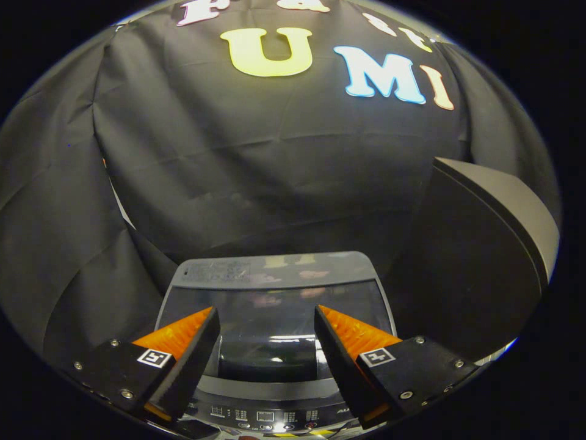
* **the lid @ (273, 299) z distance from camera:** 29.5 cm
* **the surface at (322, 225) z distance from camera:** 79.1 cm
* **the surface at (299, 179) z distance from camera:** 68.6 cm
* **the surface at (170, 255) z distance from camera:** 66.4 cm
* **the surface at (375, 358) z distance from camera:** 6.4 cm
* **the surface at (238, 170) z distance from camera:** 62.2 cm
